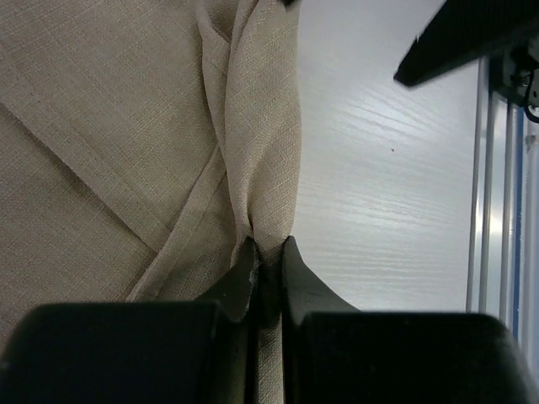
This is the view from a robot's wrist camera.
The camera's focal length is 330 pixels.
Say whether the cloth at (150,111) is left of the gripper. Reply YES or NO.

YES

From where this photo was taken, how far away is the cloth (centimeters)? Digits only.

13.7

